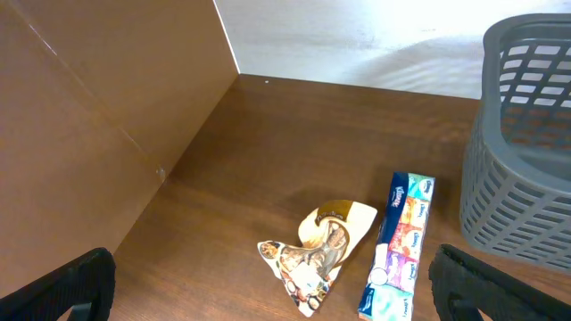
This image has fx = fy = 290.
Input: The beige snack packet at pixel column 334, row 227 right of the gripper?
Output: Yes
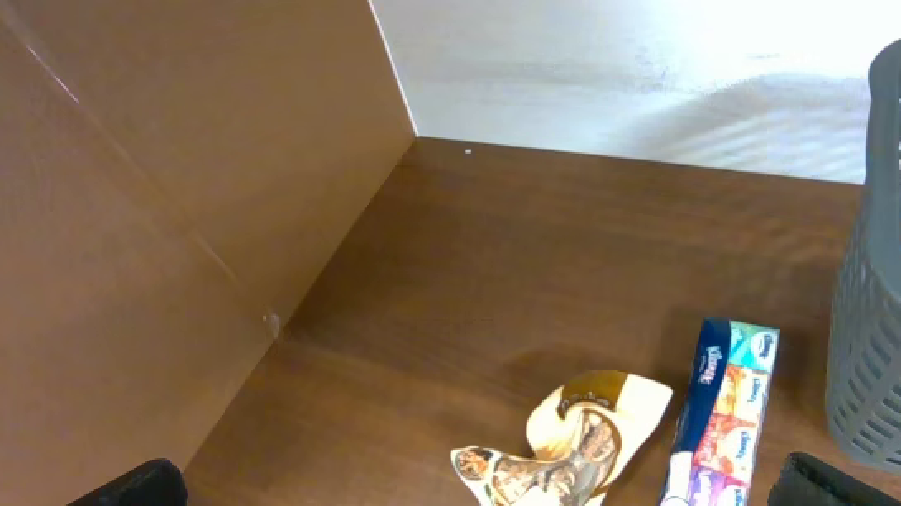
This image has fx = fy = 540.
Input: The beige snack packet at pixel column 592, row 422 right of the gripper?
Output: Yes
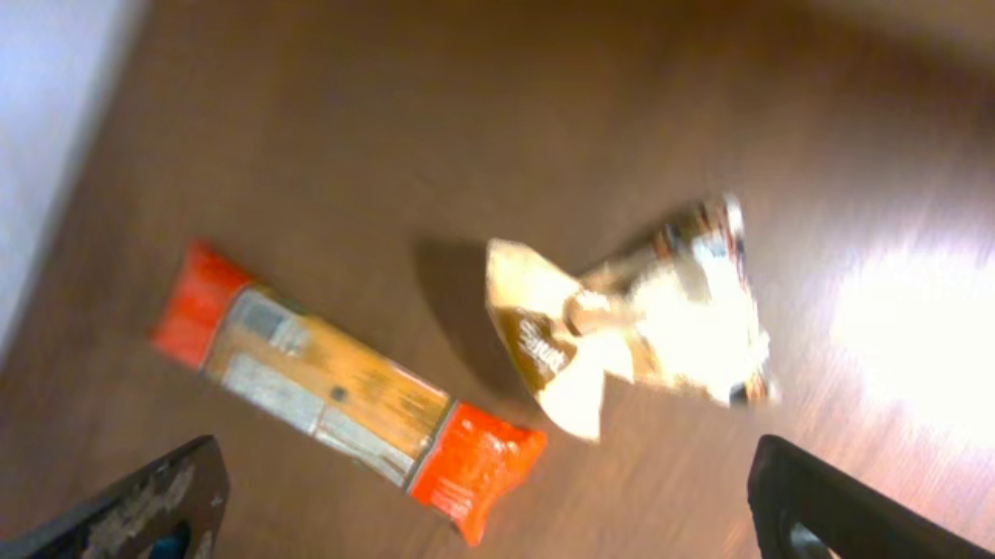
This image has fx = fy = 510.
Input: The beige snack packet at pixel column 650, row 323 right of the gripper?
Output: Yes
